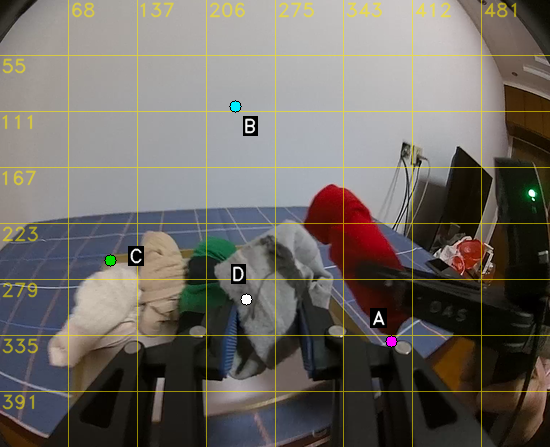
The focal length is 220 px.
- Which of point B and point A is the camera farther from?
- Point B
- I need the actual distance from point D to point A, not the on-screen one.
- 24.6 centimeters
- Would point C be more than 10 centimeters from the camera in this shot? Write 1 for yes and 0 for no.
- 1
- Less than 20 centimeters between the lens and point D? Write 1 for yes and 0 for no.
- 1
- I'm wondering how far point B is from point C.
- 44.7 centimeters
